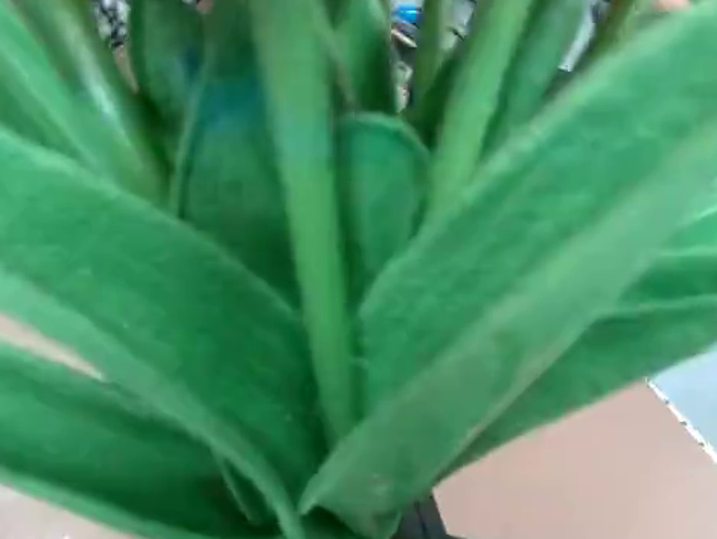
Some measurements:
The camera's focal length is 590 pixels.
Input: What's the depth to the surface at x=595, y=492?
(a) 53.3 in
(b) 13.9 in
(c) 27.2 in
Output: c
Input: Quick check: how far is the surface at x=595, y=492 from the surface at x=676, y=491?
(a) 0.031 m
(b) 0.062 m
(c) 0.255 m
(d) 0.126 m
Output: d
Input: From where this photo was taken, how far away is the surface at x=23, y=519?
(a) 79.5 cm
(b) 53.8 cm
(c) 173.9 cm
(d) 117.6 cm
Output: b
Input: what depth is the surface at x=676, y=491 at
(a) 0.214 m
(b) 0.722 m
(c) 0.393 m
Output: b
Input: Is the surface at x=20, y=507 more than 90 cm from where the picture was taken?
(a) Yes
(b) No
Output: b
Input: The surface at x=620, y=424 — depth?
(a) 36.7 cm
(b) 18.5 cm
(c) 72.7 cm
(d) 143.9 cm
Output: c
